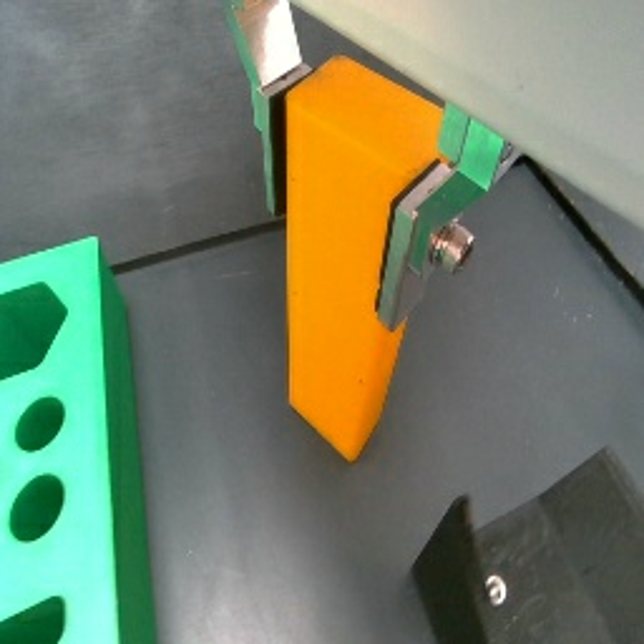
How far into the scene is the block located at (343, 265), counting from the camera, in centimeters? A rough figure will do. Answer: Its depth is about 15cm.
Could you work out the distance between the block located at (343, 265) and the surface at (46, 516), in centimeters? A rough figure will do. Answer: Best guess: 17cm.
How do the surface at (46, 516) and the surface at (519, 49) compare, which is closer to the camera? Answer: The surface at (519, 49) is nearer.
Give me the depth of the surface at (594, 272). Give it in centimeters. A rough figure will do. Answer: Roughly 30cm from the viewpoint.
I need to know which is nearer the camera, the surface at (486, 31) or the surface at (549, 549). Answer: The surface at (486, 31), I think.
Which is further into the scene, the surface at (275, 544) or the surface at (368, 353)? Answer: The surface at (275, 544).
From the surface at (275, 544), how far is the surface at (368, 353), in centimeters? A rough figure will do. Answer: The distance is about 10cm.
